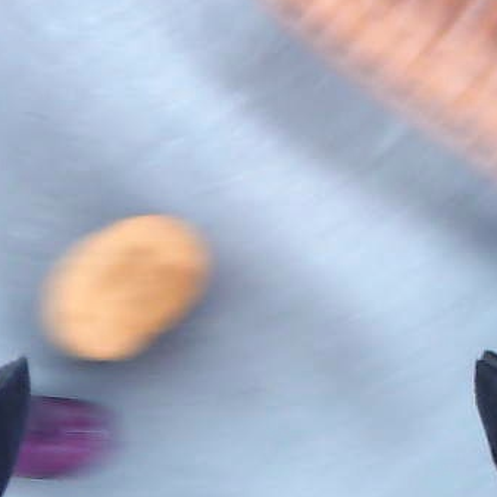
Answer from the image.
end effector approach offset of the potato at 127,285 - 20 centimetres.
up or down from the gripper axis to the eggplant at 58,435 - Down.
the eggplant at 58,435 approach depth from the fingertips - 16 centimetres.
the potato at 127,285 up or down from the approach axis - Down.
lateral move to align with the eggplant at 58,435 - 10 centimetres left.
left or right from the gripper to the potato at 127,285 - Left.
